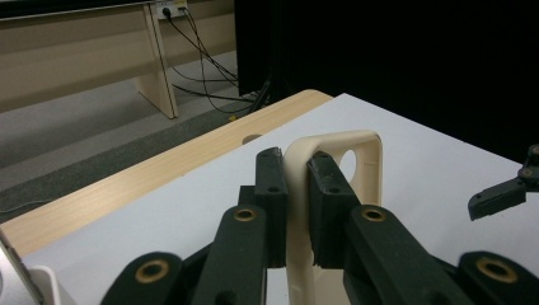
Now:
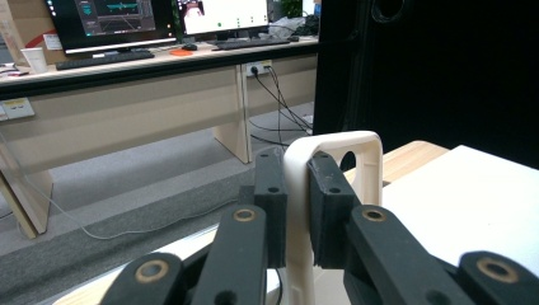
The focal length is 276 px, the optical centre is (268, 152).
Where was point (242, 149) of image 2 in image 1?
[165, 103]
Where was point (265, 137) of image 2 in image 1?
[192, 89]
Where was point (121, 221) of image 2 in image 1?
[24, 191]
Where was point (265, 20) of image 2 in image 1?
out of view
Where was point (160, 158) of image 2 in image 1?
[74, 117]
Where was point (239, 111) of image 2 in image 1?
[156, 60]
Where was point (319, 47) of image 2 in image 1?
out of view
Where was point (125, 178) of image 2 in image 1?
[29, 142]
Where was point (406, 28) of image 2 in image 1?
out of view
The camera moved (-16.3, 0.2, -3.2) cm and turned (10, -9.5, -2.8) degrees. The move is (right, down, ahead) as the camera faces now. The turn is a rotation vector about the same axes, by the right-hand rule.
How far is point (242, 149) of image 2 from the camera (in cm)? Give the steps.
Match in image 1: (165, 103)
Lens distortion: small
Without the rotation = (165, 103) rotated by (-10, 9.5, 2.8) degrees = (217, 149)
Disparity in x = 217 − 242 = -25 px
Pixels from centre = 217 − 268 = -51 px
Depth = (focal length × move right − pixels from centre × move ahead) / disparity = (276 × (-16.3) − (-51) × (-3.2)) / (-25) = (-4498.8 − 163.2) / (-25) = -4662 / (-25) = 186.5 cm
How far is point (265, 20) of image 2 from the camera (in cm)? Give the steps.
Match in image 1: out of view, so can't triangulate
Depth ≈ 191.9 cm
